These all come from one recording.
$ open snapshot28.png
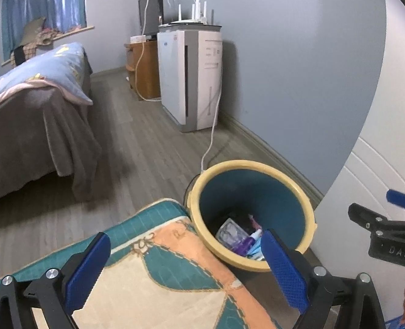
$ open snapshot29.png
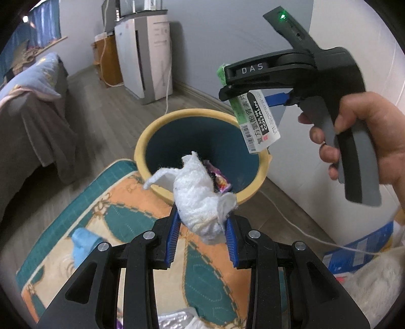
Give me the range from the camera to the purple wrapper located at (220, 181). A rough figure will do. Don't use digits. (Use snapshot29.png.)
Four hundred sixty-four millimetres.
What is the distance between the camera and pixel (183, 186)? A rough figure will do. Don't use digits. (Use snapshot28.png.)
Seven hundred thirty-one millimetres.
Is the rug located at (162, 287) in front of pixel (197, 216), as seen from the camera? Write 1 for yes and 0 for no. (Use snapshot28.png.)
1
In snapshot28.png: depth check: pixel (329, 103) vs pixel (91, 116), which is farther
Pixel (91, 116).
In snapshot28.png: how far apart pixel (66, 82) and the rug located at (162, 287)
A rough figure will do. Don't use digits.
Seven hundred millimetres.
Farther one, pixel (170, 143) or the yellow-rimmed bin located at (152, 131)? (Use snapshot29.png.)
Pixel (170, 143).
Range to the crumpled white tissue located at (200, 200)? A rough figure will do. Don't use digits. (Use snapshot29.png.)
One hundred seven millimetres.
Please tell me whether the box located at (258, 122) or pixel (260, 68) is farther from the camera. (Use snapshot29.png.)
The box located at (258, 122).
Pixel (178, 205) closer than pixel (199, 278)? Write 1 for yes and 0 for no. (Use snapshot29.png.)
1
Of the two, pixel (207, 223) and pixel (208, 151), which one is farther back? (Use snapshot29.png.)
Pixel (208, 151).
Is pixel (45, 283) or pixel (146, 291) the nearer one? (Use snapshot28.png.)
Pixel (45, 283).
